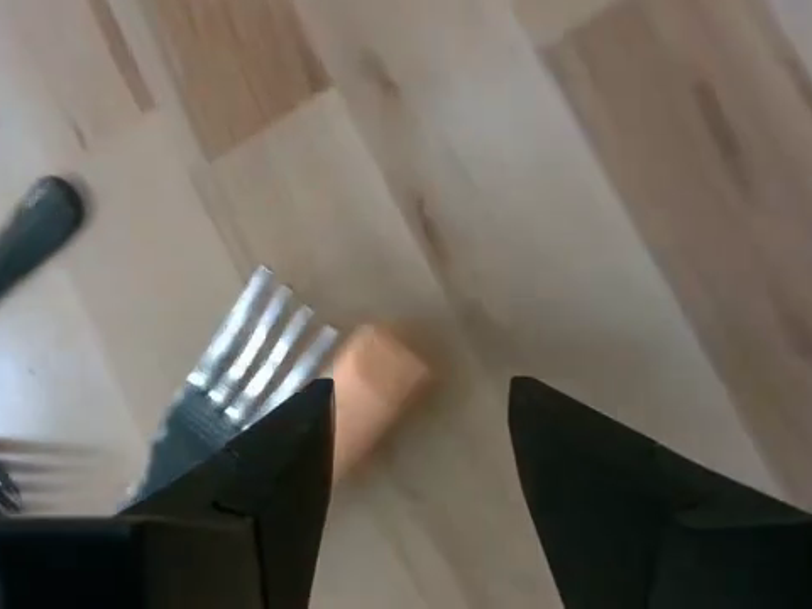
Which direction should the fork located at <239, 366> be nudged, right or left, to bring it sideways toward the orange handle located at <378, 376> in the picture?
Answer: Right
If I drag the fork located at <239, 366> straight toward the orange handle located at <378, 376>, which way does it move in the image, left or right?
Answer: Right
